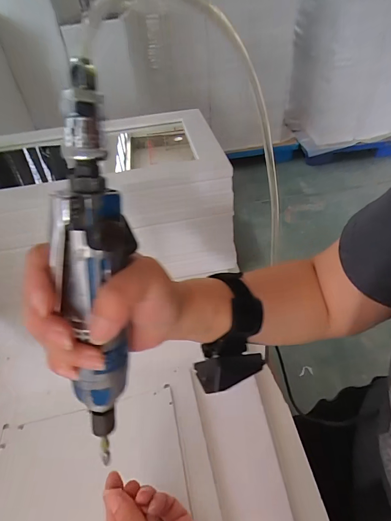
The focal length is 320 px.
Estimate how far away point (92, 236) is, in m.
0.18
